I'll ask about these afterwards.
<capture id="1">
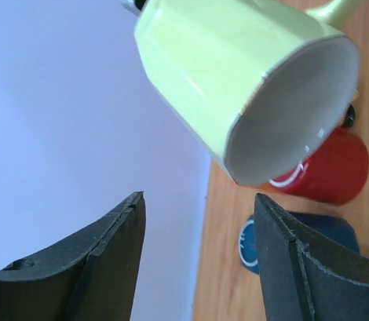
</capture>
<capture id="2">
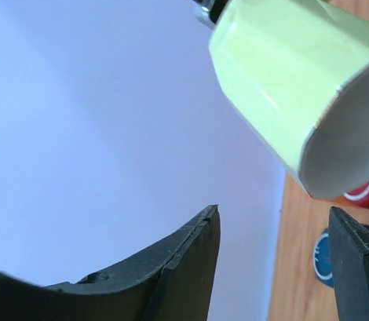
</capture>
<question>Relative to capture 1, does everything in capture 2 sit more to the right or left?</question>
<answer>right</answer>
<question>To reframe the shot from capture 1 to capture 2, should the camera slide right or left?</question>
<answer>left</answer>
